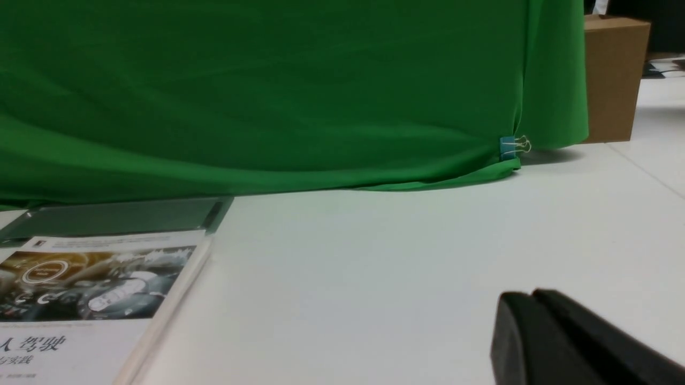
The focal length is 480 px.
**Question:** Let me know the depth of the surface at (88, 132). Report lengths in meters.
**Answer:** 0.654 meters, roughly.

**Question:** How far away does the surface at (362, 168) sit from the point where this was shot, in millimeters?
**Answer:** 638 millimeters from the camera.

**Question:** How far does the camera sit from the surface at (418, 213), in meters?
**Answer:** 0.553 meters.

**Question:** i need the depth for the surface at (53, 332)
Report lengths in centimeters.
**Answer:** 37.8 centimeters, roughly.

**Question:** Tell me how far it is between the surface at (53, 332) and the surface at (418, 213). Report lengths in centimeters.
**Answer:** Straight line: 36.5 centimeters.

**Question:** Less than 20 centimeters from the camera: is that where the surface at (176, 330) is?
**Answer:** no

